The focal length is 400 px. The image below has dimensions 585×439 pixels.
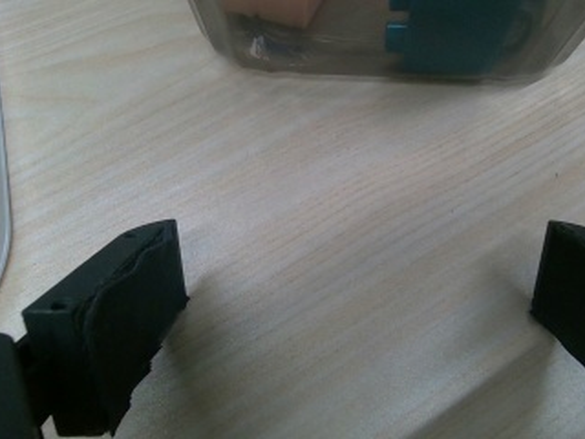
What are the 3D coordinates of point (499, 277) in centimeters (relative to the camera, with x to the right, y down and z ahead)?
(5.5, 1.5, 10.1)

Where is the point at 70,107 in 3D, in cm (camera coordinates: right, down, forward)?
(-7.4, -3.8, 13.8)

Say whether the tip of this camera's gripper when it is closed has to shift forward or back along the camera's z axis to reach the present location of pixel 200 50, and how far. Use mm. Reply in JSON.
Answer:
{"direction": "forward", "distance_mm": 33}

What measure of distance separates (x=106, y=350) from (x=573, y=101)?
0.148 m

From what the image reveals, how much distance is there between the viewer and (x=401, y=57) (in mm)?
129

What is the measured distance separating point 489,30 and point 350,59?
0.045 metres

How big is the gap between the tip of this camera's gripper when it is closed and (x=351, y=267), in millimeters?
9

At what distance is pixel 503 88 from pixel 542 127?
0.061ft

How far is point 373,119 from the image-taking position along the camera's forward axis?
12.6 centimetres

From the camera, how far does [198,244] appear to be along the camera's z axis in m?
0.113

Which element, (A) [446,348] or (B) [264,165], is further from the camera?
(B) [264,165]

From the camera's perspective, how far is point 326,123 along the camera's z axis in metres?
0.127

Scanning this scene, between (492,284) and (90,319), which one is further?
(492,284)

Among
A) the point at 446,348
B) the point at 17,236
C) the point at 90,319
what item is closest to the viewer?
the point at 90,319

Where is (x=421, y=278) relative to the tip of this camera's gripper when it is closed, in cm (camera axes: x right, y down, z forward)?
(1.6, 0.8, -1.0)

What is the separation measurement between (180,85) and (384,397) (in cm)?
11.6

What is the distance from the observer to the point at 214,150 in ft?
0.412

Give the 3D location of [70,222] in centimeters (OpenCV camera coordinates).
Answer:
(-6.4, 0.1, 11.9)

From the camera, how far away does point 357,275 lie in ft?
0.344

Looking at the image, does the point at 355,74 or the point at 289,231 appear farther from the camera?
the point at 355,74

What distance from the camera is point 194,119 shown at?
0.432 feet

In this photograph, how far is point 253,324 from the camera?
0.102 meters

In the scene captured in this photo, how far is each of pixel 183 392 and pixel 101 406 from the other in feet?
0.115

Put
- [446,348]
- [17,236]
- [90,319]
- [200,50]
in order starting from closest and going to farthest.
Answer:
[90,319] < [446,348] < [17,236] < [200,50]

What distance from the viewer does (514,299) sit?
9.8 cm

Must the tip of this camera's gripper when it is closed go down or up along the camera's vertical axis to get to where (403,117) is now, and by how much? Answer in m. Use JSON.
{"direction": "up", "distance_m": 0.040}
